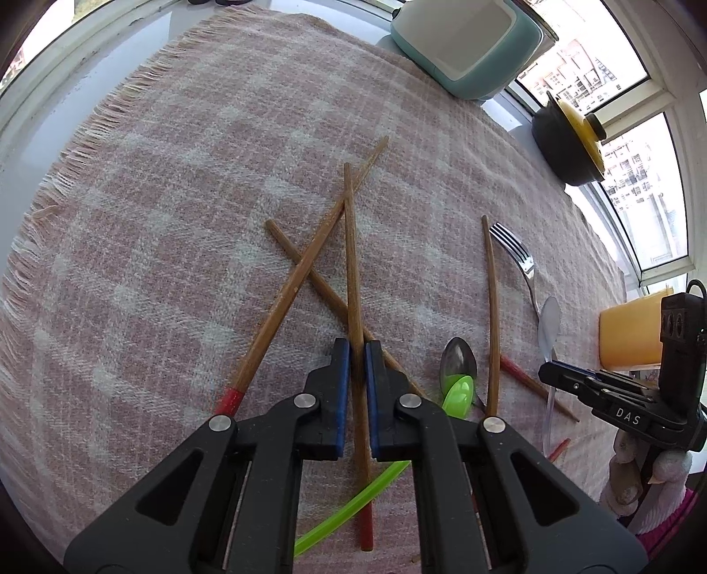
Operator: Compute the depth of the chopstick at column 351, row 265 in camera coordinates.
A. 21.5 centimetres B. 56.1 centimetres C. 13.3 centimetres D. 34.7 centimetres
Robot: C
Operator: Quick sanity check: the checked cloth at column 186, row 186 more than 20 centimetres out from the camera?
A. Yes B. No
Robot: B
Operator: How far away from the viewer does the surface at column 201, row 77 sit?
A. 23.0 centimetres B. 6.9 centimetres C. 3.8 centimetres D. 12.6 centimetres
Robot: D
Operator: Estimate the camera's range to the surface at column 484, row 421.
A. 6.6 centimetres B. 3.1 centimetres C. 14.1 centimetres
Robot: A
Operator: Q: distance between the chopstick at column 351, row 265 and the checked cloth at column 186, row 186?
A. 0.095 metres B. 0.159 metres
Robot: A
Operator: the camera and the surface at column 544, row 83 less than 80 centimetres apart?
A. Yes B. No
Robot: A
